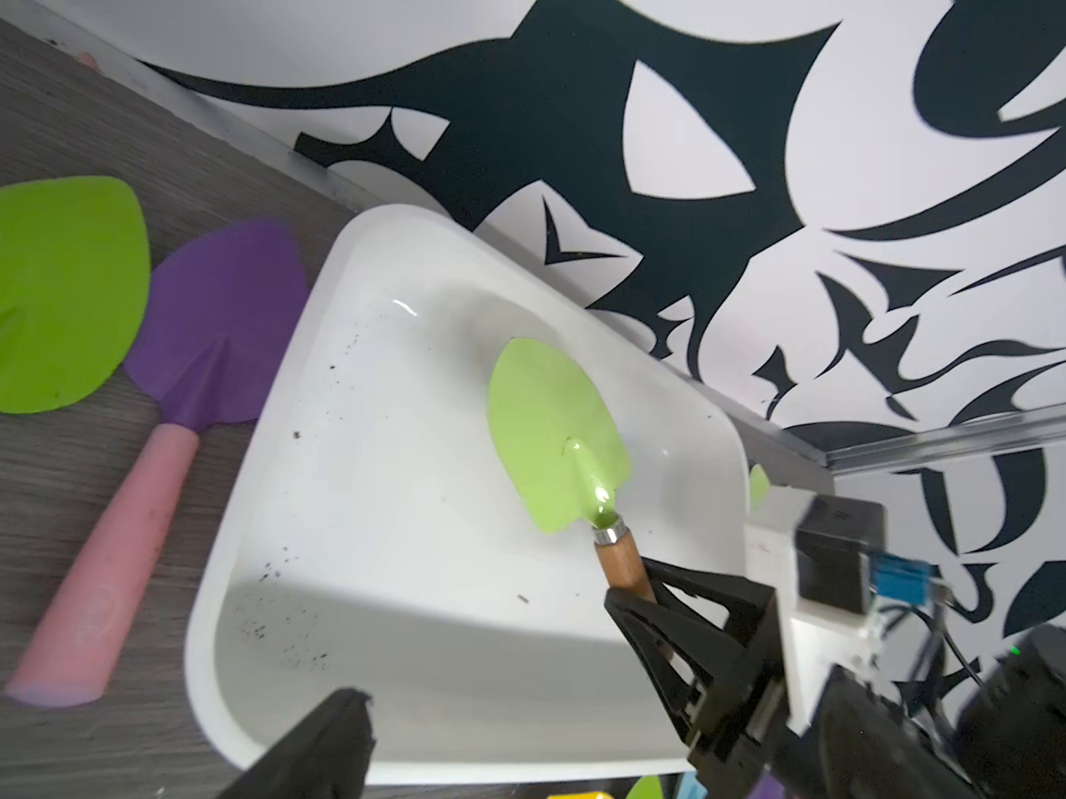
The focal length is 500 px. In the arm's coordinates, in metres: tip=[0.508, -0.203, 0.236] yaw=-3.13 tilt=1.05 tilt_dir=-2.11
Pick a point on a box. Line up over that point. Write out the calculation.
Box: at (255, 467)
Where the gripper would land: (290, 672)
Error right in the picture ≈ -0.040 m
Error up in the picture ≈ 0.070 m
Picture right, in the arm's axes = (cos(yaw), sin(yaw)) = (cos(-3.13), sin(-3.13)) = (-1.000, -0.012)
Picture up, in the arm's axes = (-sin(yaw), cos(yaw)) = (0.012, -1.000)
Move = error right * picture right + error up * picture up = -0.040 * (-1.000, -0.012) + 0.070 * (0.012, -1.000) = (0.041, -0.070) m
Goal = tip + move = (0.508, -0.203) + (0.041, -0.070) = (0.549, -0.273) m
Length of the move = sqrt(0.041^2 + (-0.070)^2) = 0.081 m
Already lined up (within 0.02 m)? 0.081 >= 0.02, so no
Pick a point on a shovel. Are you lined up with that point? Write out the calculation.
Shovel: at (555, 445)
Where the gripper would land: (290, 672)
Error right in the picture ≈ 0.076 m
Error up in the picture ≈ 0.096 m
Picture right, in the arm's axes = (cos(yaw), sin(yaw)) = (cos(-3.13), sin(-3.13)) = (-1.000, -0.012)
Picture up, in the arm's axes = (-sin(yaw), cos(yaw)) = (0.012, -1.000)
Move = error right * picture right + error up * picture up = 0.076 * (-1.000, -0.012) + 0.096 * (0.012, -1.000) = (-0.075, -0.097) m
Goal = tip + move = (0.508, -0.203) + (-0.075, -0.097) = (0.433, -0.300) m
Length of the move = sqrt((-0.075)^2 + (-0.097)^2) = 0.123 m
Lined up (within 0.02 m)? 0.123 >= 0.02, so no
